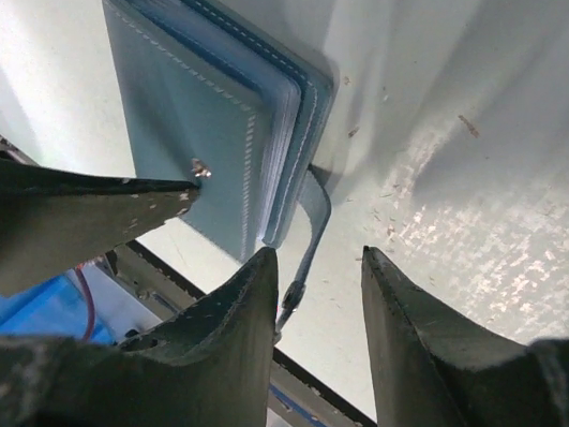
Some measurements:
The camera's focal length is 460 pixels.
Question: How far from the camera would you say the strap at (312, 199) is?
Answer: Around 6.7 inches.

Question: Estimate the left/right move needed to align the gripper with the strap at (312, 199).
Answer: Estimate: 0.1 inches left.

